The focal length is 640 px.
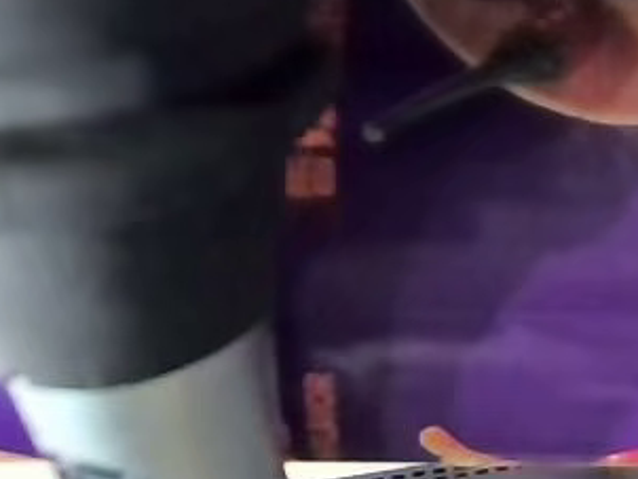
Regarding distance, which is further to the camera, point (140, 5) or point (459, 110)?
point (459, 110)

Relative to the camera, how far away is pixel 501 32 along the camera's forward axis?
82 millimetres

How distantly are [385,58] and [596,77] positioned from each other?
27 mm

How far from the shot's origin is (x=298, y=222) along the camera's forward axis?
7.9cm

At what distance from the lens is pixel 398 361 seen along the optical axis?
0.269 feet

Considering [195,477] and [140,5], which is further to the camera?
[195,477]

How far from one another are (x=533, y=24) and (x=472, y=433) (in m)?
0.06

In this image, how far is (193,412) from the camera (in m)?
0.07

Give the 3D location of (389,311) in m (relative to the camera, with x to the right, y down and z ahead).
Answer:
(0.009, 0.009, 0.080)

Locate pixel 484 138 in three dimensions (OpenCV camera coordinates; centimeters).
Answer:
(2.1, -1.3, 7.7)

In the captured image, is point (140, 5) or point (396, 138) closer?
point (140, 5)

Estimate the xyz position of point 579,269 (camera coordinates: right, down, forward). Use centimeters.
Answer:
(3.2, 0.4, 7.6)

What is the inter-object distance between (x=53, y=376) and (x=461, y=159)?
5.1cm

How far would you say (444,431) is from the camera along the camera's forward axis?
8.6 centimetres

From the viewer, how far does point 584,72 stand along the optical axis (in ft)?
0.26

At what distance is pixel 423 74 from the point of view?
0.262ft

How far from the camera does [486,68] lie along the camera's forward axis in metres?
0.08

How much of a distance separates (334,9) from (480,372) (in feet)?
0.17

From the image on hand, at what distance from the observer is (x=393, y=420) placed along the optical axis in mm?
86

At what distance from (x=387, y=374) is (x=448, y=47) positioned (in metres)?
0.04
